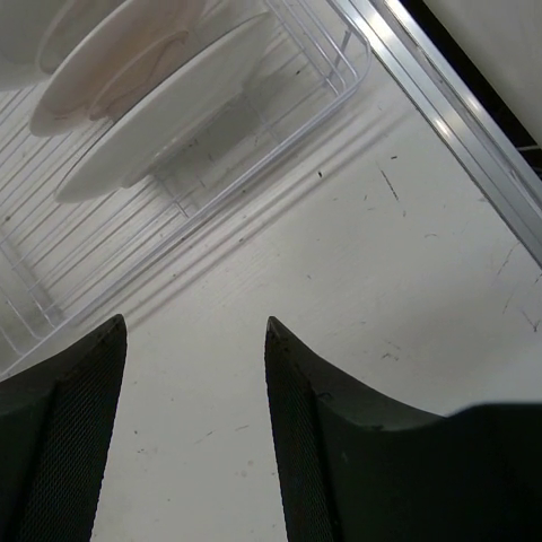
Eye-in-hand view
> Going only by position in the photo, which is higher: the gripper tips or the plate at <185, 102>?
the plate at <185, 102>
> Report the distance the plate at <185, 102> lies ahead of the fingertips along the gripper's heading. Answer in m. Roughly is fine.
~0.17 m
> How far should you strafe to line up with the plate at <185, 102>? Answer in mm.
11 mm left
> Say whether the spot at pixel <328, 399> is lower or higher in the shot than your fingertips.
lower
